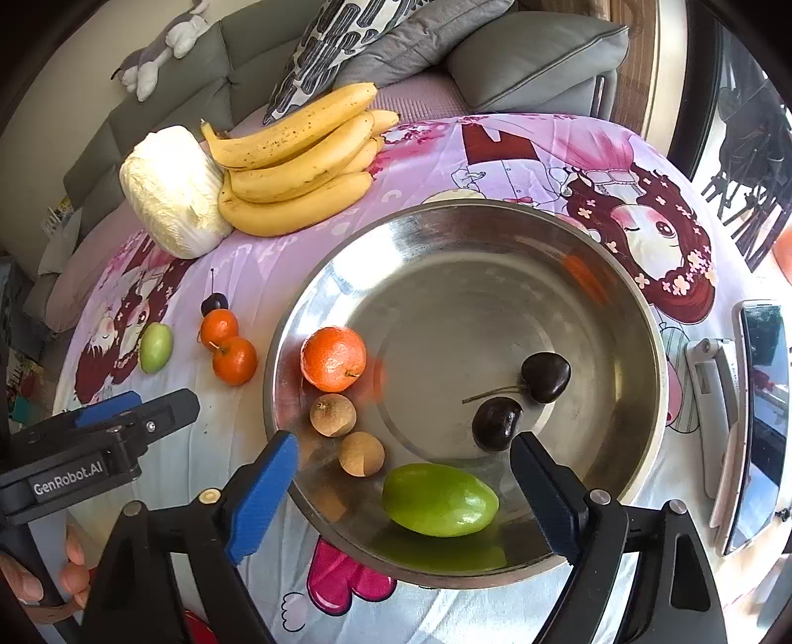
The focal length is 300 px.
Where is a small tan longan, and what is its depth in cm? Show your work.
Position in the image: (361, 455)
Edges: (338, 451), (384, 456)
Apparent span = sqrt((384 - 338)^2 + (456 - 451)^2) = 46 px
Physical span ≈ 2.5 cm
Depth = focal length * physical span / apparent span = 300 * 2.5 / 46 = 16.3 cm
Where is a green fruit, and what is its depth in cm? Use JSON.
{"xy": [433, 499], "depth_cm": 12.6}
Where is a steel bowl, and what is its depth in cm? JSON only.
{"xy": [452, 292], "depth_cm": 20.5}
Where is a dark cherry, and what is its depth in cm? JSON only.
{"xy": [496, 419], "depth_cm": 14.1}
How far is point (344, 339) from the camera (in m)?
0.17
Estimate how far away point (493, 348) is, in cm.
18.2
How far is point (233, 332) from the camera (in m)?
0.22
